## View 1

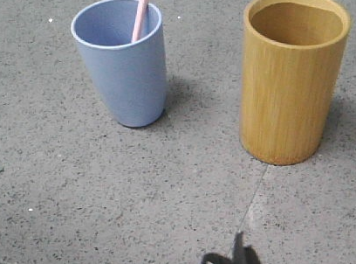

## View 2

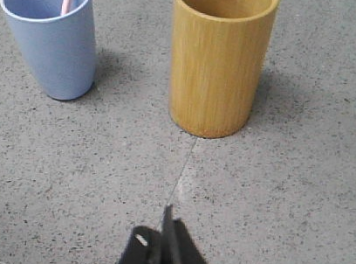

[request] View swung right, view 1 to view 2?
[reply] yes
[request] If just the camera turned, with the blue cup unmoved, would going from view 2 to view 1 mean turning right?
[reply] no
